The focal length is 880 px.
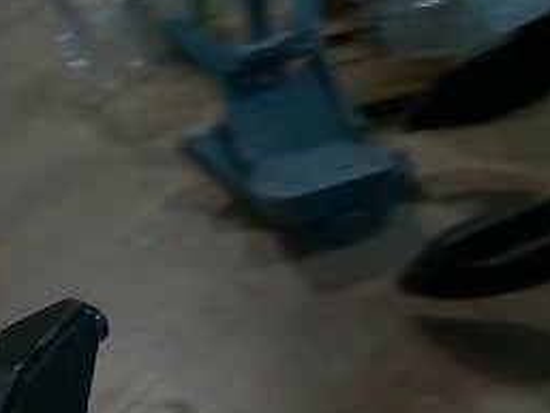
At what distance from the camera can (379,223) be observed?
1.066 ft

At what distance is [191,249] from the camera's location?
0.326 meters

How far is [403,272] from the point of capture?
281mm

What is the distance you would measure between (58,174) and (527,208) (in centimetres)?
21.3

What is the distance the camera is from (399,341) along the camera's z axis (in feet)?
0.892

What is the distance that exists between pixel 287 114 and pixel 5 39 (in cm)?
24.5

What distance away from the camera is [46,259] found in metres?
0.336

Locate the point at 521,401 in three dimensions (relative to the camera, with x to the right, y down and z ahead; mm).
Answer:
(70, 55, 245)

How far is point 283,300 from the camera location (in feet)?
0.968

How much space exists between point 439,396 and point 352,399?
2.5cm

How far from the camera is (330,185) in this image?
303mm

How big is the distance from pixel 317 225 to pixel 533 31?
0.339 ft

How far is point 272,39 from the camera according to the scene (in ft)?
1.083

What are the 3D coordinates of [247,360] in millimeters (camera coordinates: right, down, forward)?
(-8, 48, 274)

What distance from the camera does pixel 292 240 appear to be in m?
0.323

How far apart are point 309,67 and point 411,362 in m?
0.126

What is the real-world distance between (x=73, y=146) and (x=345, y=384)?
0.196 meters

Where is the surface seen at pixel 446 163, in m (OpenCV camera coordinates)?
(0.069, -0.017, 0.349)
